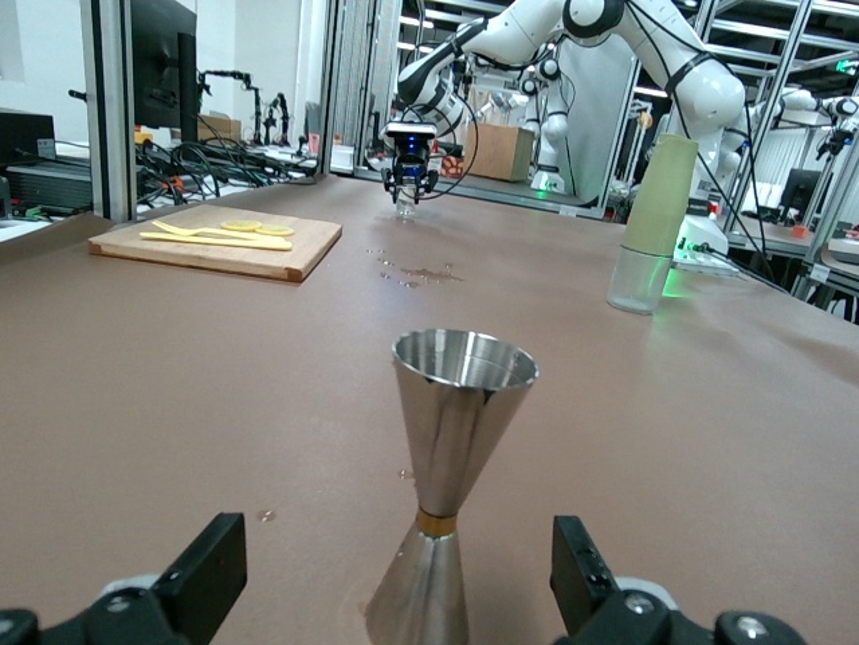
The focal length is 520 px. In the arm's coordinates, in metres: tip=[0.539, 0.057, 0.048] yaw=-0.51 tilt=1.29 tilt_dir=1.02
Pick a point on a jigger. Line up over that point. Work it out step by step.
Jigger: at (451, 390)
Spot straight below the gripper: (402, 524)
Offset right in the picture ≈ 0.009 m
Offset up in the picture ≈ 0.000 m
Picture right, in the arm's axes = (cos(yaw), sin(yaw)) = (cos(-0.51), sin(-0.51)) = (0.873, -0.488)
Picture up, in the arm's axes = (-sin(yaw), cos(yaw)) = (0.488, 0.873)
Move = offset right × picture right + offset up × picture up = 0.009 × (0.873, -0.488) + 0.000 × (0.488, 0.873) = (0.008, -0.004) m
New position = tip + move = (0.539, 0.057) + (0.008, -0.004) = (0.547, 0.053) m
Length of the move = √(0.008² + (-0.004)²) = 0.009 m
Lined up to begin with (within 0.02 m)? 0.009 < 0.02, so yes
